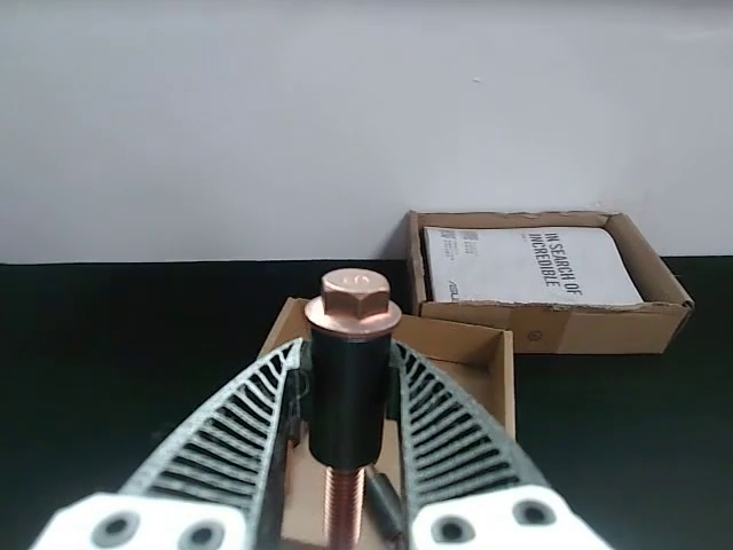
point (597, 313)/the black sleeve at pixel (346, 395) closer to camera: The black sleeve at pixel (346, 395).
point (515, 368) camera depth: 37.1 cm.
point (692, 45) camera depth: 35.3 cm.
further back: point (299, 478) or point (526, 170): Point (526, 170).
